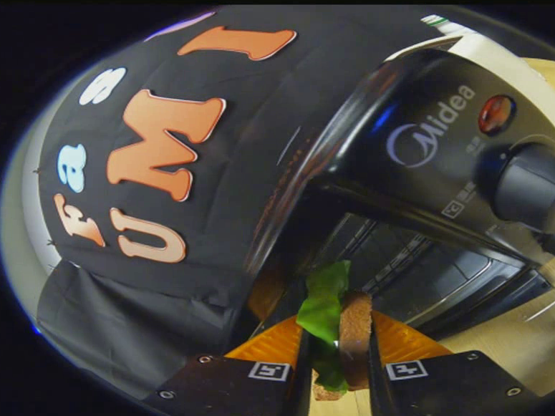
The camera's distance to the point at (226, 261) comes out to 29.1 inches.
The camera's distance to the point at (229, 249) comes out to 27.6 inches.
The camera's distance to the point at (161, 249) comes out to 28.1 inches.
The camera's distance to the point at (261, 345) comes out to 3.6 inches.
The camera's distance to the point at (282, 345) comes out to 3.6 inches.
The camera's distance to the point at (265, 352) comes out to 3.4 inches.
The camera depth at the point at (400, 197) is 2.7 inches.
